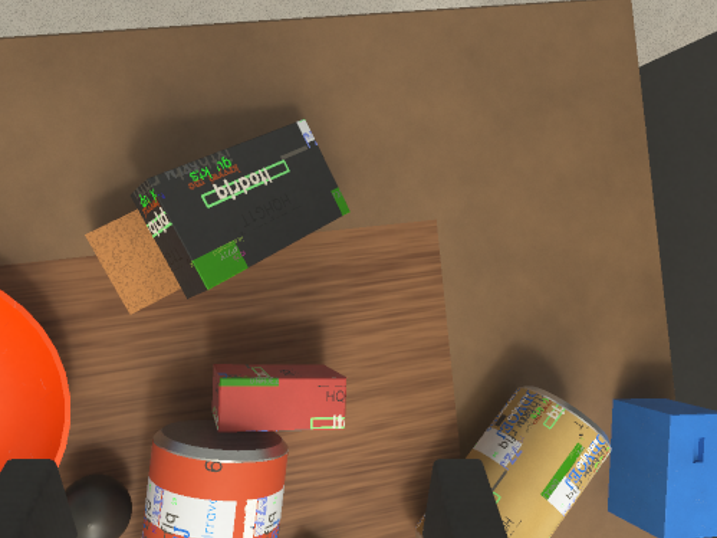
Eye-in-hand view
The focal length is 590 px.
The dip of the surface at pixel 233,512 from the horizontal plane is 9 deg.
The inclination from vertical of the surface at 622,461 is 0 deg.
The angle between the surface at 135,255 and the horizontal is 0 deg.
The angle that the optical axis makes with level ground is 72 deg.
